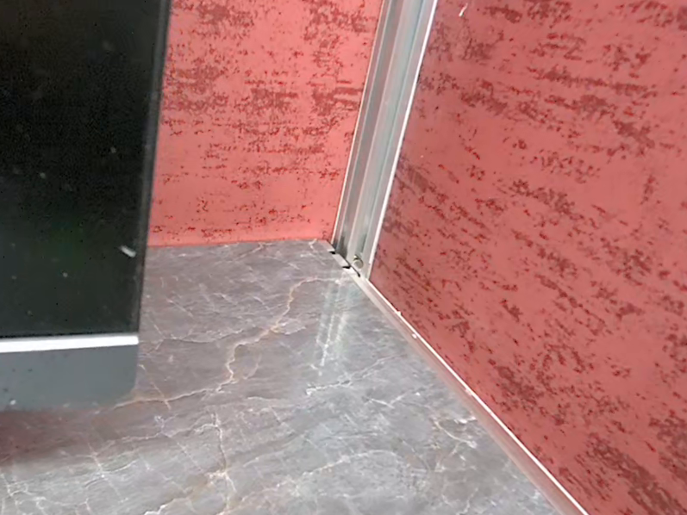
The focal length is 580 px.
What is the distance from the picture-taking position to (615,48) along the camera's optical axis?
39.8 centimetres

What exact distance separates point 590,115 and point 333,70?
0.723 ft

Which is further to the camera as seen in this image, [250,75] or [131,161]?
[250,75]

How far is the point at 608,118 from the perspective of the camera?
15.83 inches

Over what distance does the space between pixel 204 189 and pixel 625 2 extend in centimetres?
32.2

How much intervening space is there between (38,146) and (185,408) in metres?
0.269

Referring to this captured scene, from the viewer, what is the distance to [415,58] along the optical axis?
0.542 metres

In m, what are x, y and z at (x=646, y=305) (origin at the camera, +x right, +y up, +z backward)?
(0.168, -0.029, -0.382)

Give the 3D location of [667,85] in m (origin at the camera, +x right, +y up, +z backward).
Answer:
(0.167, 0.083, -0.373)

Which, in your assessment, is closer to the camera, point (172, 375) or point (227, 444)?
point (227, 444)

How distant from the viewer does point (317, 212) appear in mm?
599

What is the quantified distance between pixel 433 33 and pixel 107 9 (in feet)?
1.566

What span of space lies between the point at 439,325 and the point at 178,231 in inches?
9.76

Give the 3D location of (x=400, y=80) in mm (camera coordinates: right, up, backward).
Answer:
(41, 141, -547)

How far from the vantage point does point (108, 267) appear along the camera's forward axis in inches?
4.07

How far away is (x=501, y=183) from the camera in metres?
0.473

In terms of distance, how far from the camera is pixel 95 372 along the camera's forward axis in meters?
0.111

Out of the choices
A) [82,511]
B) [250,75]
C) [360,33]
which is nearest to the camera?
[82,511]

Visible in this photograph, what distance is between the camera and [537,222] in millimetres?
447

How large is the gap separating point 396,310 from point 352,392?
209mm

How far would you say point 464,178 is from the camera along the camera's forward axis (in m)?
0.504

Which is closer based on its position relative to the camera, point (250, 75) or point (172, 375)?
point (172, 375)

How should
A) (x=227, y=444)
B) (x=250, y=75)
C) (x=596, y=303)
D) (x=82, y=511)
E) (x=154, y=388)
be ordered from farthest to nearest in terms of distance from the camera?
(x=250, y=75) → (x=596, y=303) → (x=154, y=388) → (x=227, y=444) → (x=82, y=511)
